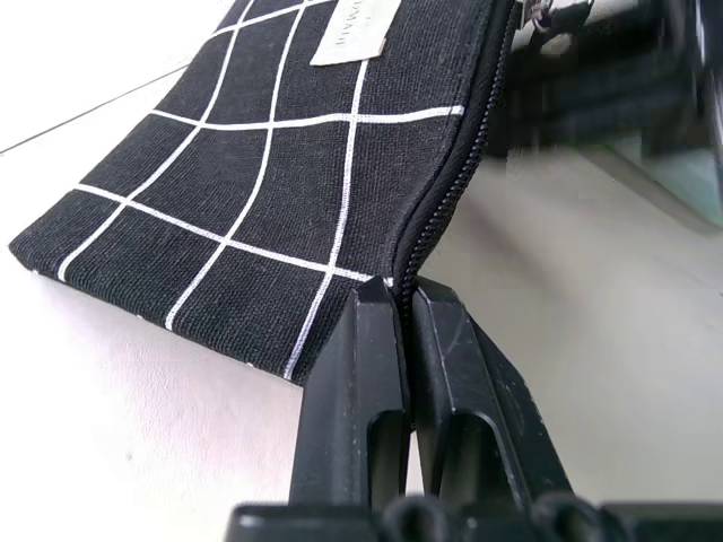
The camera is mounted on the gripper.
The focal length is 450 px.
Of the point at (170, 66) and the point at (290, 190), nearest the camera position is the point at (290, 190).
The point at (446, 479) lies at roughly 0.066 m from the camera.
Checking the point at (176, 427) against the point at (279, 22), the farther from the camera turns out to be the point at (279, 22).
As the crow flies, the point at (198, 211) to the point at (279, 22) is 0.085 m.
